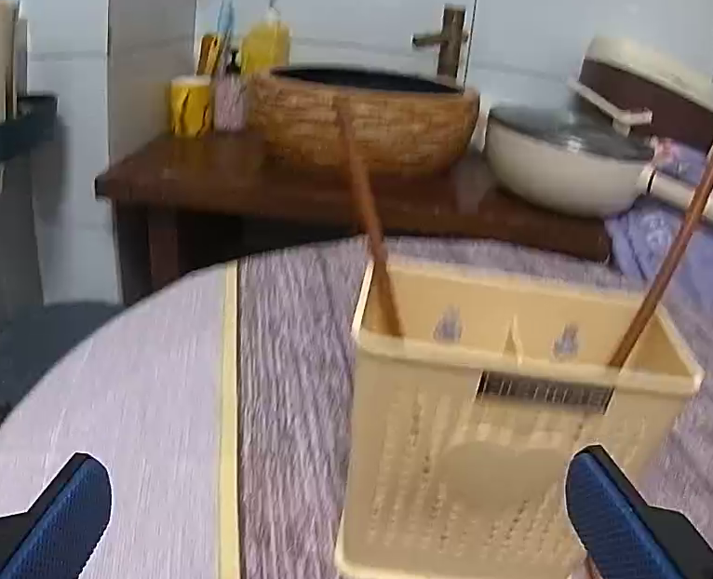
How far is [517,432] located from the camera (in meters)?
0.214

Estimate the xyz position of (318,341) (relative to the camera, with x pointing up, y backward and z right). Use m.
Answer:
(-0.042, -0.466, -0.031)

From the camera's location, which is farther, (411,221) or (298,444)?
(411,221)

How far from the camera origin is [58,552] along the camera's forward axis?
79 millimetres

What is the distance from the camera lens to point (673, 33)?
1.047 meters

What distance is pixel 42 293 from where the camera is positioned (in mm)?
984

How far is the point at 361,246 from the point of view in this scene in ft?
2.086

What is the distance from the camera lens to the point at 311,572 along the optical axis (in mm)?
277

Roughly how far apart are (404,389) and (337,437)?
0.580ft

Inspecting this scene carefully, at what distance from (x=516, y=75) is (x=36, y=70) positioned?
939 mm

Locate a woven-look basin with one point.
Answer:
(363, 121)

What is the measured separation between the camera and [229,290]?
0.515m

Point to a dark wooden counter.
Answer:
(192, 184)

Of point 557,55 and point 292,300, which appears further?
point 557,55

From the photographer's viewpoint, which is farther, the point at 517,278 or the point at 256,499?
the point at 517,278

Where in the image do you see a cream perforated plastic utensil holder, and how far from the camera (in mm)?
(504,456), 220 mm

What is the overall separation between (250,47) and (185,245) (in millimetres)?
456

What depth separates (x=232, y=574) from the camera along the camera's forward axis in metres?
0.269

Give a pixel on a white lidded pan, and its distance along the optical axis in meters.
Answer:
[564, 161], 0.768 meters

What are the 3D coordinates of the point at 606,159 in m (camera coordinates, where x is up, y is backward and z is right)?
(0.187, -0.755, 0.362)

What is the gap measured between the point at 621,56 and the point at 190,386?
0.938m
